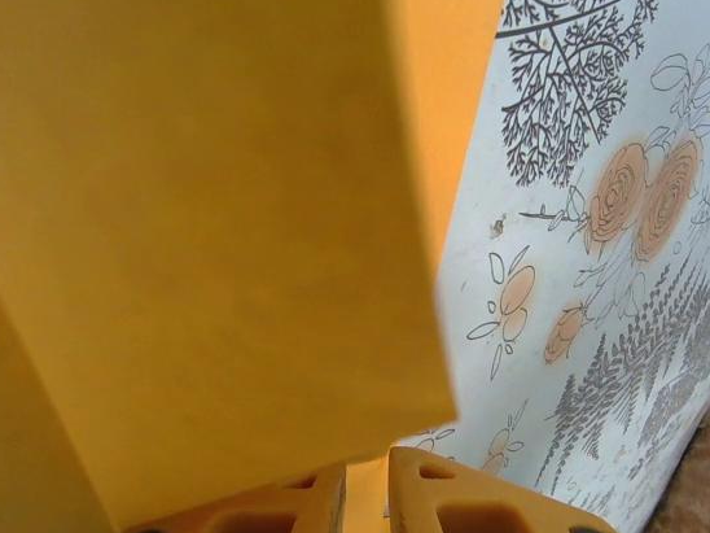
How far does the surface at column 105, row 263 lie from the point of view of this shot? 53 mm.
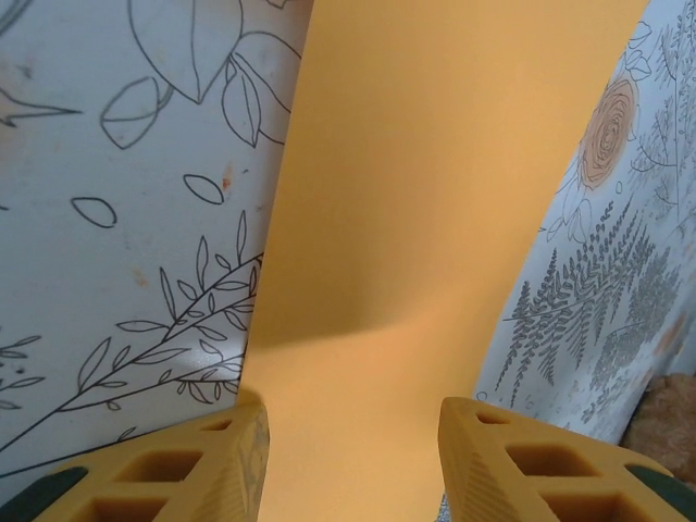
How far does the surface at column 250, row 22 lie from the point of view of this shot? 62 mm.
